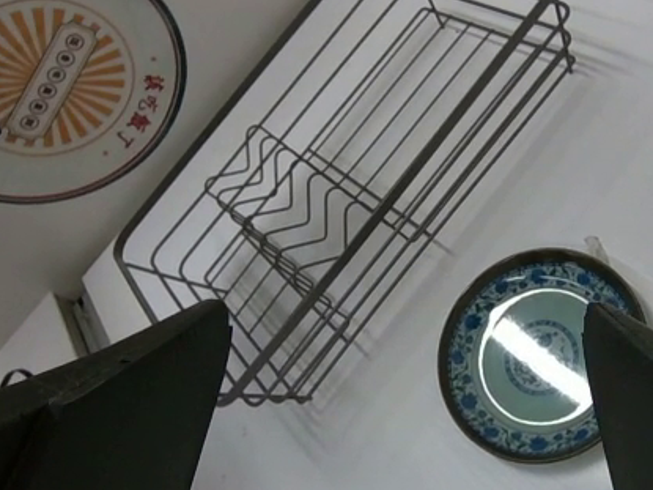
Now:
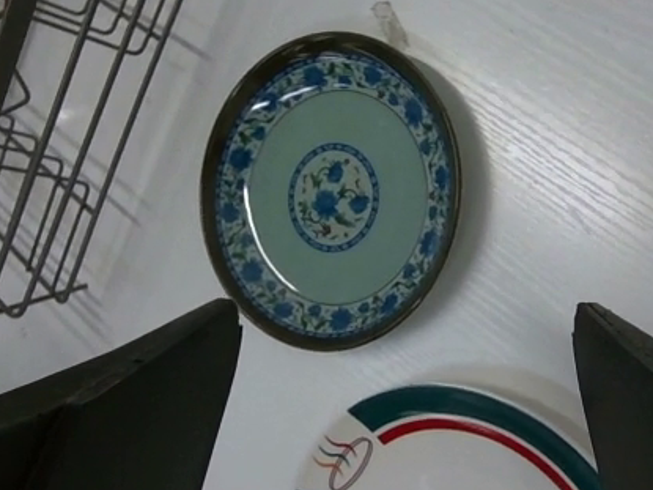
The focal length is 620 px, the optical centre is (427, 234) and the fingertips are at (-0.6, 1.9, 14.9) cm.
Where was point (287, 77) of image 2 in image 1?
[519, 273]
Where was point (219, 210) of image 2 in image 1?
[451, 354]
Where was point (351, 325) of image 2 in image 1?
[548, 448]
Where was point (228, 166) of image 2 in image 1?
[463, 325]
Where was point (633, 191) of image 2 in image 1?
out of view
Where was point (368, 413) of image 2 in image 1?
out of view
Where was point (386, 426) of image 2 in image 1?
out of view
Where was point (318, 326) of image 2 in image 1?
[520, 447]
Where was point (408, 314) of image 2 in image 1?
[595, 443]
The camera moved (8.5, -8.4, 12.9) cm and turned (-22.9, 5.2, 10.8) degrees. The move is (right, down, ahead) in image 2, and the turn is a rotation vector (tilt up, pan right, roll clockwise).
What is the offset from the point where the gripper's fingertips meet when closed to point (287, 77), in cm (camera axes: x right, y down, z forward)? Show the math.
In image 1: (519, 273)
Lens distortion: small
With the camera's turn undone = (519, 273) rotated by (22.9, -5.2, -10.8) degrees = (447, 5)
Disparity in x = 447 - 287 = 160 px
Pixels from centre = 447 - 427 = 20 px
Depth = (focal length × move right - pixels from centre × move ahead) / disparity = (620 × 8.5 - 20 × 12.9) / 160 = (5270 - 258) / 160 = 5012 / 160 = 31.3 cm
Right of the camera = (x - centre x) × depth / focal length = (287 - 427) × 31.3 / 620 = -7.1 cm
Down from the camera = (y - centre y) × depth / focal length = (77 - 234) × 31.3 / 620 = -7.9 cm
Offset = (right, down, depth) - fingertips = (-7.1, -7.9, 31.3) - (-0.6, 1.9, 14.9) = (-6.5, -9.8, 16.4) cm
Is that point where the fingertips would close? no
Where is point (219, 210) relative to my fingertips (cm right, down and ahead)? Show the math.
In image 1: (451, 354)
Lens distortion: small
With the camera's turn undone = (451, 354) rotated by (22.9, -5.2, -10.8) degrees = (393, 103)
Disparity in x = 393 - 219 = 174 px
Pixels from centre = 393 - 427 = -34 px
Depth = (focal length × move right - pixels from centre × move ahead) / disparity = (620 × 8.5 - (-34) × 12.9) / 174 = (5270 - (-438.6)) / 174 = 5708.6 / 174 = 32.8 cm
Right of the camera = (x - centre x) × depth / focal length = (219 - 427) × 32.8 / 620 = -11.0 cm
Down from the camera = (y - centre y) × depth / focal length = (210 - 234) × 32.8 / 620 = -1.3 cm
Offset = (right, down, depth) - fingertips = (-11.0, -1.3, 32.8) - (-0.6, 1.9, 14.9) = (-10.4, -3.2, 17.9) cm
Is that point where the fingertips would close? no
